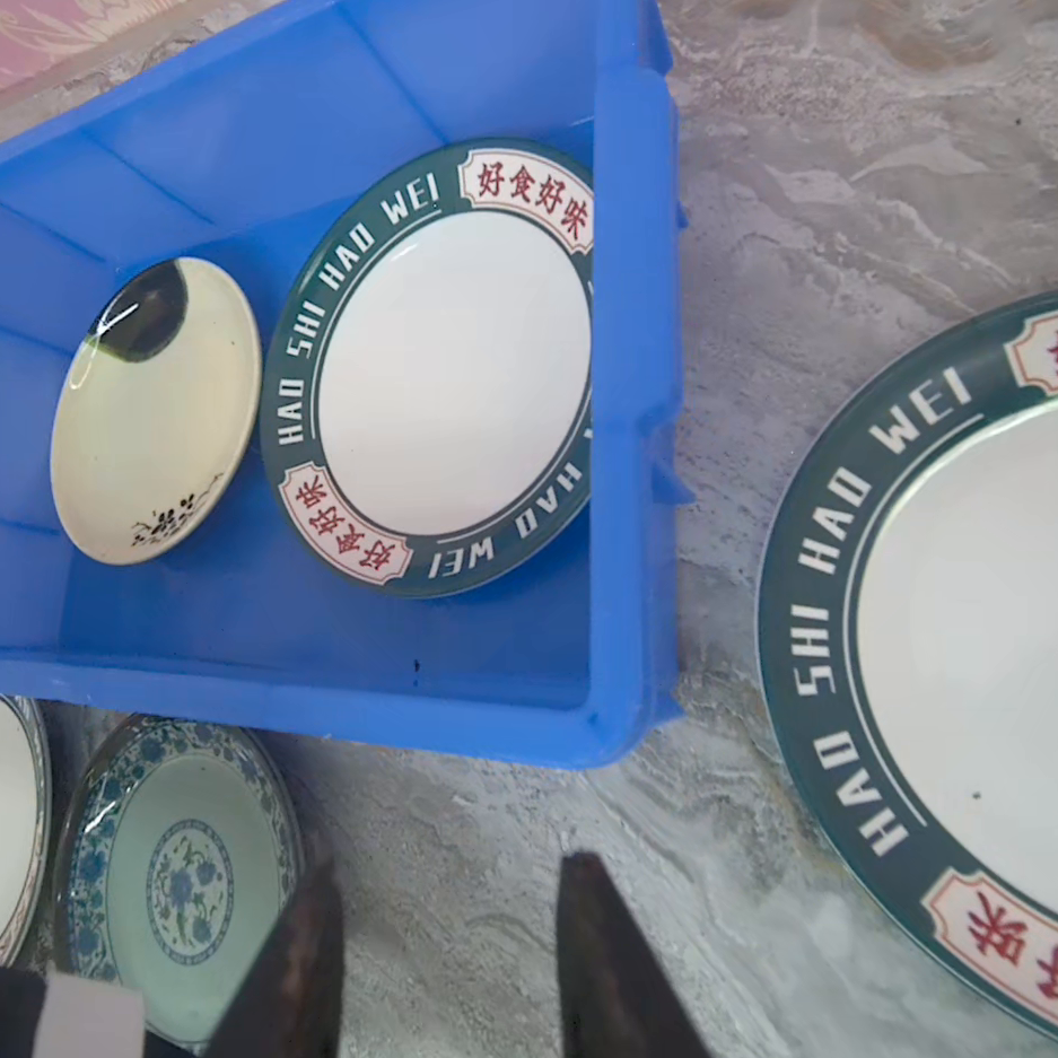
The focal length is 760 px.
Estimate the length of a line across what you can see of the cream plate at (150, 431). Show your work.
Actual size ≈ 15.1 cm
Edges: (99, 560), (213, 264)
Apparent size = sqrt((213 - 99)^2 + (560 - 264)^2) = 317 px
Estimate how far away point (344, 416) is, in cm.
33.7
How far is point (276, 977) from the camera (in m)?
0.075
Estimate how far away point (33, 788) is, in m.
0.401
